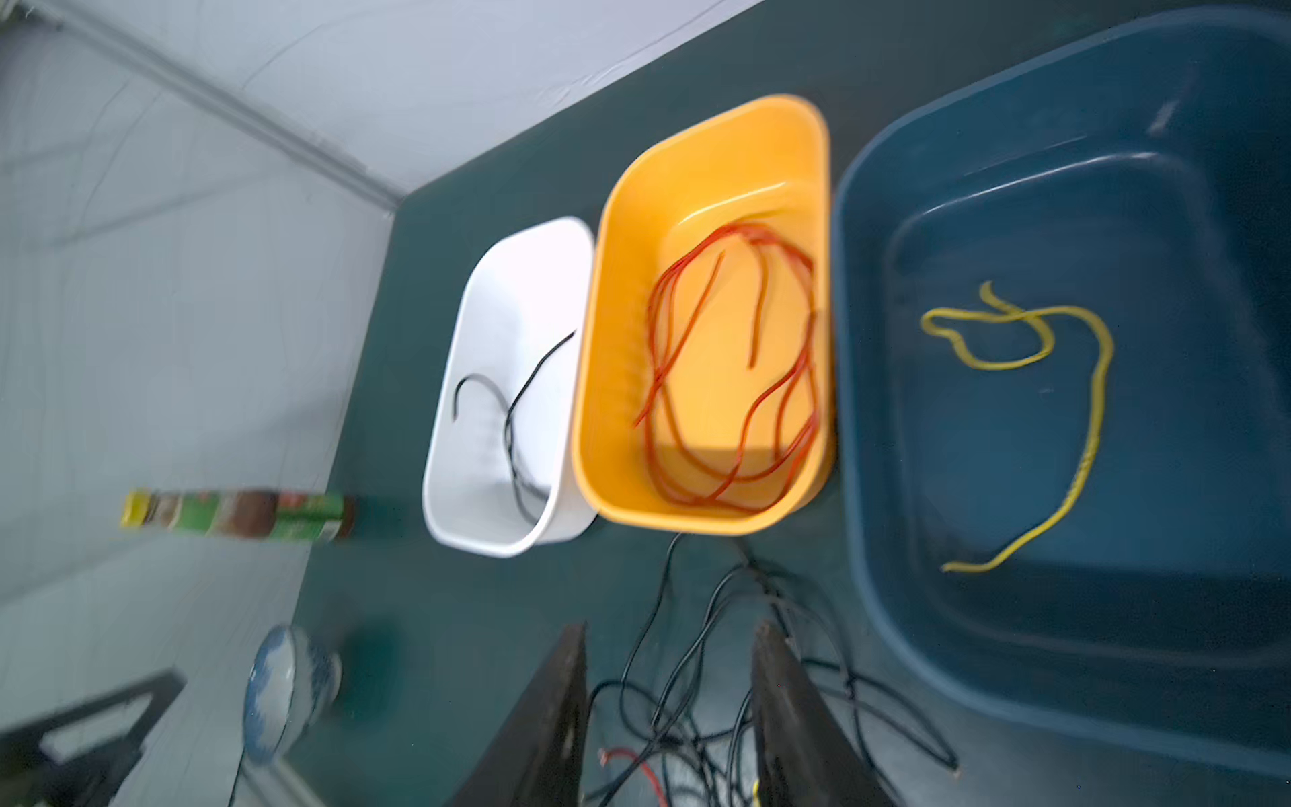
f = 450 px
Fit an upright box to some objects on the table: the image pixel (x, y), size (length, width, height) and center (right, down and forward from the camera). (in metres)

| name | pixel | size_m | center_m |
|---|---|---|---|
| yellow plastic bin | [765, 161] | [0.246, 0.168, 0.065] | [0.044, -0.050, 0.298] |

